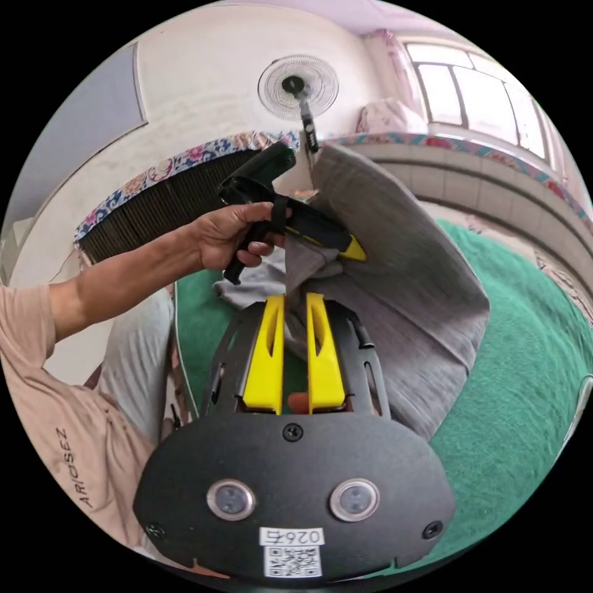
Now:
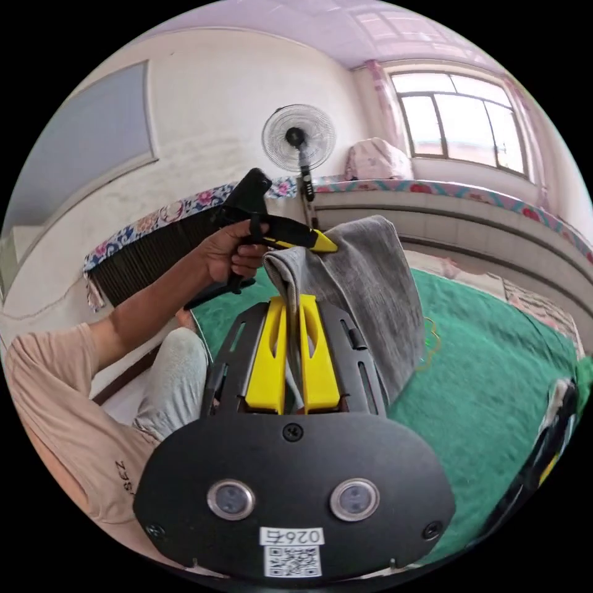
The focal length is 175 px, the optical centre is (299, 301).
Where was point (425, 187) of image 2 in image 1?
[444, 142]
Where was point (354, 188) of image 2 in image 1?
[364, 140]
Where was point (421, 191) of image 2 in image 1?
[439, 146]
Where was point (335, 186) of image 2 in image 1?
[343, 139]
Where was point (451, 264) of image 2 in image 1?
[476, 221]
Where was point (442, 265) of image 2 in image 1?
[466, 220]
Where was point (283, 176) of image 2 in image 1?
[285, 130]
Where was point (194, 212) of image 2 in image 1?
[184, 169]
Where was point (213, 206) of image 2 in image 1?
[204, 161]
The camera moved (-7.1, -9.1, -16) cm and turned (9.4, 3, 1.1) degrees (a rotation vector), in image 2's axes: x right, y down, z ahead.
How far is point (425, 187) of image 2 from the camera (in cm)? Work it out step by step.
Match in image 1: (444, 142)
Lens distortion: too large to triangulate
Estimated depth: about 102.4 cm
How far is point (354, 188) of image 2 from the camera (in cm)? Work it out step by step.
Match in image 1: (364, 140)
Lens distortion: too large to triangulate
Estimated depth: about 148.0 cm
